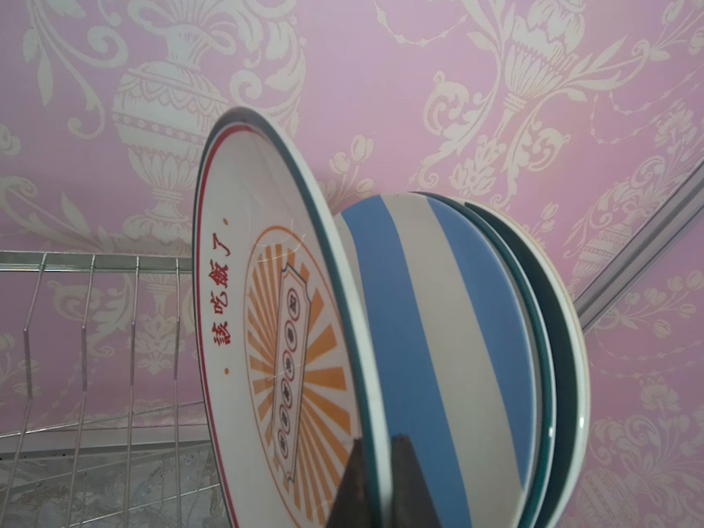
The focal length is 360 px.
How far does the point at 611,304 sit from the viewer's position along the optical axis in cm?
53.2

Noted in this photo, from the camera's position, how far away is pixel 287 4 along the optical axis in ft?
0.832

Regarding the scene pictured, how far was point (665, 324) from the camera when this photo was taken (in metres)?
0.471

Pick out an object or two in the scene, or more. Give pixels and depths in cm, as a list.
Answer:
- upright orange-sunburst plate (253, 300): 17.9 cm

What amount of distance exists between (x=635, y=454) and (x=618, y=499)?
0.228 ft

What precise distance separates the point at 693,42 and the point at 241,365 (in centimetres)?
49.3

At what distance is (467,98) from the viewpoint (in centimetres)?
31.8

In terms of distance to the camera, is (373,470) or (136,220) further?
(136,220)

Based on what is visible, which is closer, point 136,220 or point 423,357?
point 423,357

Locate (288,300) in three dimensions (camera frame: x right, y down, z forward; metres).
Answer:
(-0.027, 0.015, 0.157)

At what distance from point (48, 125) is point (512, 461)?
354mm

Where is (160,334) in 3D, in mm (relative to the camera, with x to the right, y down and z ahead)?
(-211, 73, 416)

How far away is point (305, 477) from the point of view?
0.154 metres

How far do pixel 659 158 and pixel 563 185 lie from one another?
0.436 ft

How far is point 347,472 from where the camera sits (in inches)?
3.16

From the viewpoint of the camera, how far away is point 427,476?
153 millimetres

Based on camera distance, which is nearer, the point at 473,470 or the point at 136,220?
the point at 473,470

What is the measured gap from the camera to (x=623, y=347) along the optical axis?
0.518 metres
